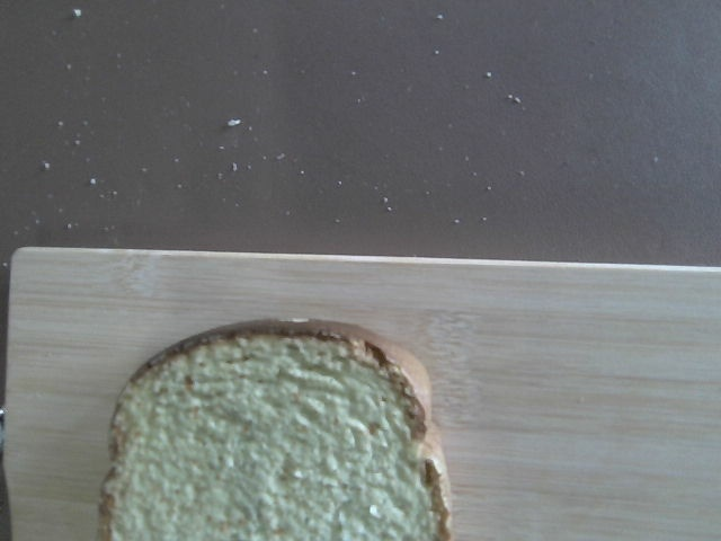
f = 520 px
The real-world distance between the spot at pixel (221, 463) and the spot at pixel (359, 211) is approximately 0.099 m.
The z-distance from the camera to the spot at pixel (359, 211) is 0.195 m.
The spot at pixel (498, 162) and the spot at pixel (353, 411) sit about 0.102 m from each other.
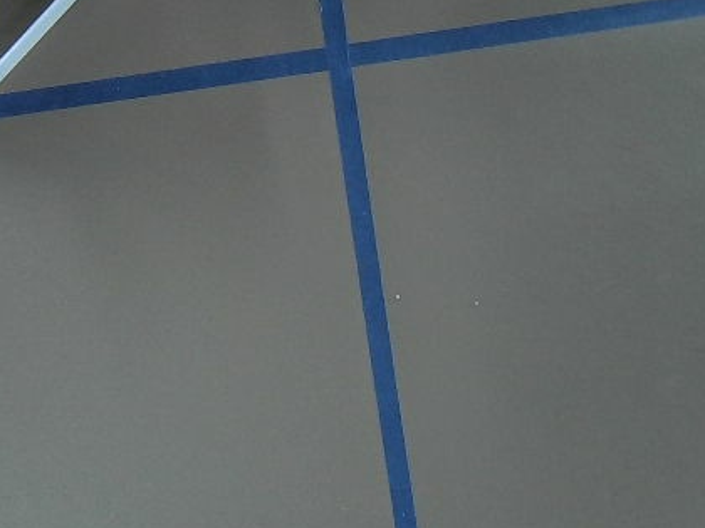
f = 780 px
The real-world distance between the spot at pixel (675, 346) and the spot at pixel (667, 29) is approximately 0.139 m.
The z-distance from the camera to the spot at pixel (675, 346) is 0.358 m.
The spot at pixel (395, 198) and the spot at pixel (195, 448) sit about 0.141 m from each other.
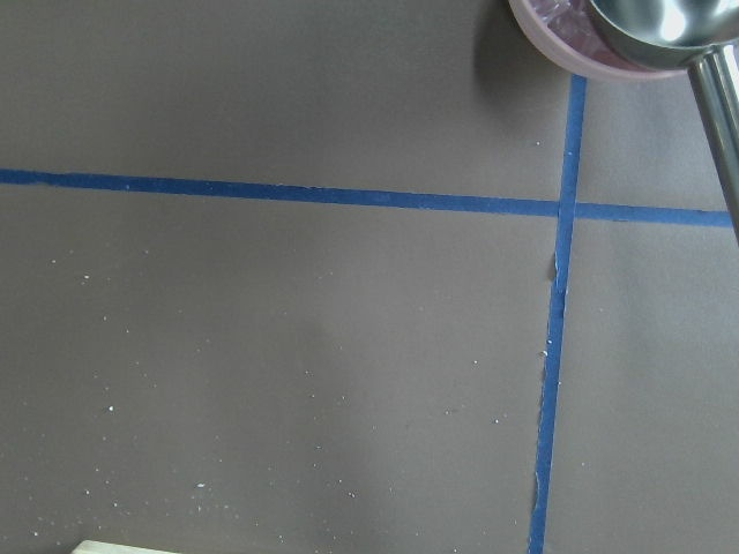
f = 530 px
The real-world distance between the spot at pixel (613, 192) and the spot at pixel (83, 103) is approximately 0.350 m.
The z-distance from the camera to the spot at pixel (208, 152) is 0.349 m.
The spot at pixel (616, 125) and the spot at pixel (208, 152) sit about 0.264 m from each other.
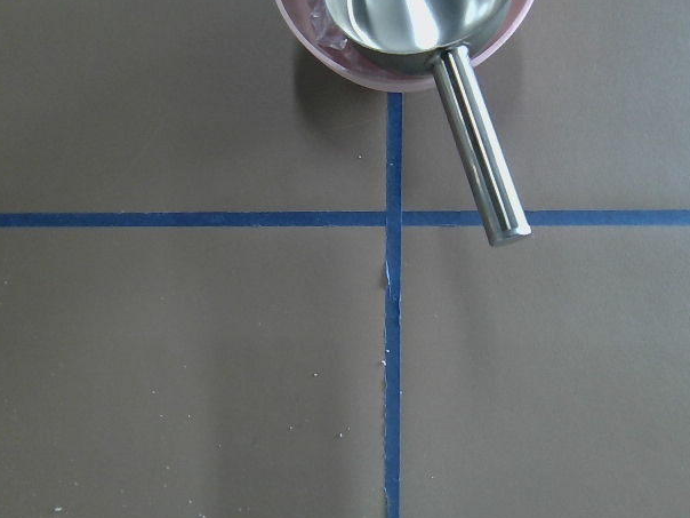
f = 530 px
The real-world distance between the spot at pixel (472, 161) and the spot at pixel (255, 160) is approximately 0.170 m.
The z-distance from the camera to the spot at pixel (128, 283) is 0.368 m.
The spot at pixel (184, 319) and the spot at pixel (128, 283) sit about 0.047 m from each other.
